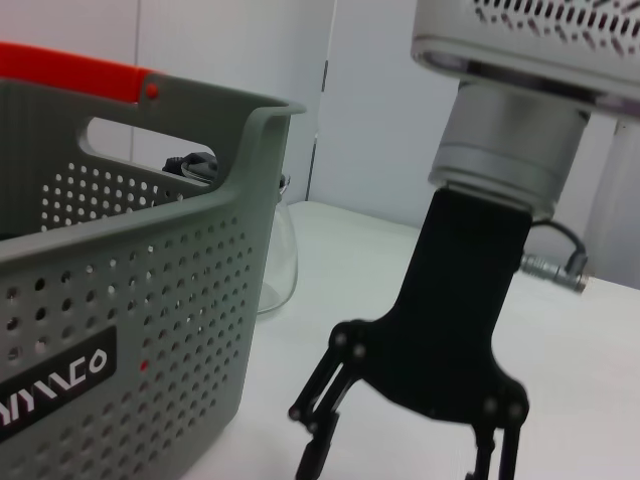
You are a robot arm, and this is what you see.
Q: Depth estimate for point (x=376, y=104), please.
(A) 58 centimeters
(B) 90 centimeters
(C) 38 centimeters
A: (B)
Q: camera to point (x=31, y=22) distance pls
(A) 70 centimeters
(B) 46 centimeters
(C) 161 centimeters
(D) 106 centimeters
A: (B)
Q: Can you tell how far point (x=448, y=448) is from the camera?
(A) 39 centimeters
(B) 64 centimeters
(C) 107 centimeters
A: (A)
Q: Using depth, how far is point (x=448, y=448) from point (x=576, y=181)?
(A) 56 centimeters
(B) 84 centimeters
A: (A)
Q: How far away does point (x=220, y=61) sit from the point where this was shot?
(A) 35 centimeters
(B) 68 centimeters
A: (B)
